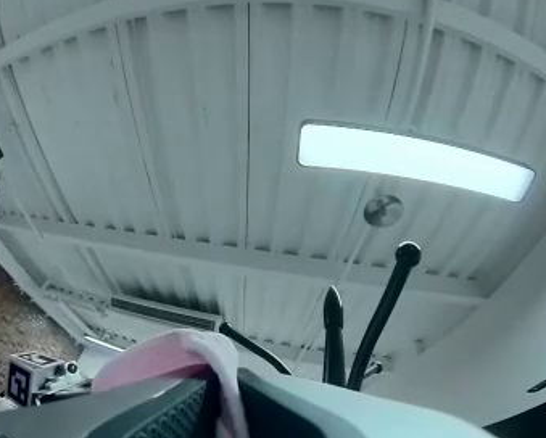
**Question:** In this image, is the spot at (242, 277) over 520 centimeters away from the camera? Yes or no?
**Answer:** No.

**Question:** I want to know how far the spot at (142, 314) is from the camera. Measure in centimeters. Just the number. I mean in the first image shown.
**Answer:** 238

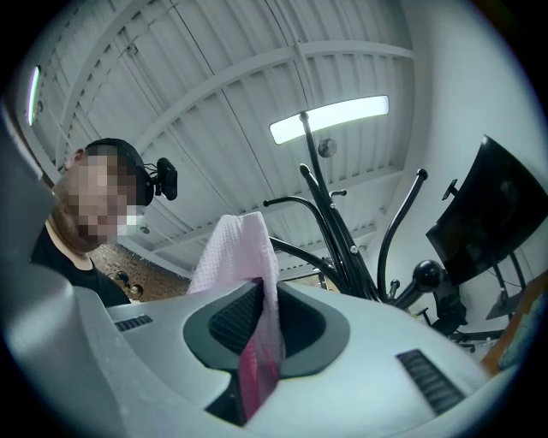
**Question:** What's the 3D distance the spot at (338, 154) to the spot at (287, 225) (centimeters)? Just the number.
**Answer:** 153

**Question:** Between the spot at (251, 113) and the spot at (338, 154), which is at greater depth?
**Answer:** spot at (338, 154)

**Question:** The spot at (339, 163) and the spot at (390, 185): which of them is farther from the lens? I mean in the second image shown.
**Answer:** spot at (390, 185)

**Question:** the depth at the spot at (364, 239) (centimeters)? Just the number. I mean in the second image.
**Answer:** 316

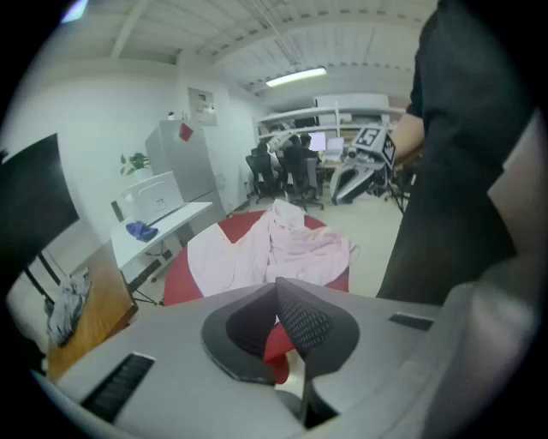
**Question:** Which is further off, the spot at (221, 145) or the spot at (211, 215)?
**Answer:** spot at (221, 145)

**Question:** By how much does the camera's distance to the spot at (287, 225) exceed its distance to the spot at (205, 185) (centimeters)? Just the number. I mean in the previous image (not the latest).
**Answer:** 81

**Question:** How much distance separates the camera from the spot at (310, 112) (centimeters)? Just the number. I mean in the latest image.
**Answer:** 232

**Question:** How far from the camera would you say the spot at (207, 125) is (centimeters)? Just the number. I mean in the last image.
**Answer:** 162

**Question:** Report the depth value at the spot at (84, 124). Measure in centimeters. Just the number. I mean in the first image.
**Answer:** 138

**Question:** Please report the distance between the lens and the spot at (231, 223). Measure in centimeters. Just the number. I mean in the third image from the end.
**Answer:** 182

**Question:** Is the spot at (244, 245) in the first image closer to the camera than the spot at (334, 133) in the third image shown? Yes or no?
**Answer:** Yes.

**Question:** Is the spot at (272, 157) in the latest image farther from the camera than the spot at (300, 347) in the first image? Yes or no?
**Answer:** No.

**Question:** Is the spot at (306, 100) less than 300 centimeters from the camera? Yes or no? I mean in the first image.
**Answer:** Yes.

